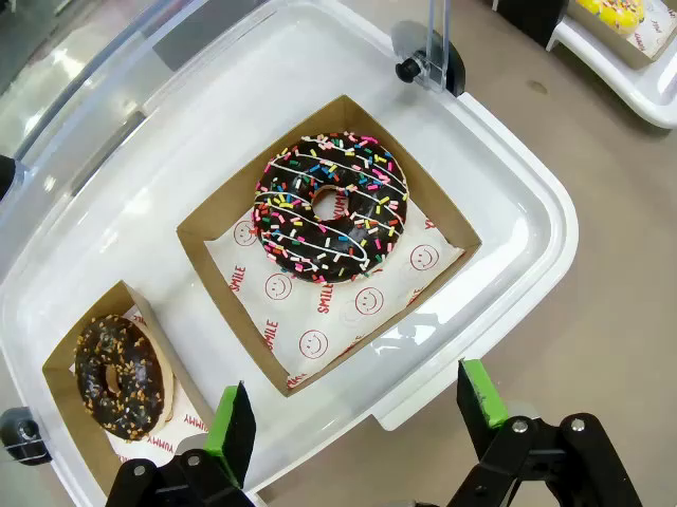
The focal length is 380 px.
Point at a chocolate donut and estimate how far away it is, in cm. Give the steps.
Location: (334, 250)
Endpoints: (255, 199), (406, 215)
Size in pixels = √((406 − 255)² + (215 − 199)²) = 152 px
True size ≈ 8.8 cm
Depth = focal length × true size ÷ size in pixels = 380 × 8.8 ÷ 152 = 22.0 cm
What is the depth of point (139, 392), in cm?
21.7
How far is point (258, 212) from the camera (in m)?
0.221
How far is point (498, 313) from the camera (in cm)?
21.0
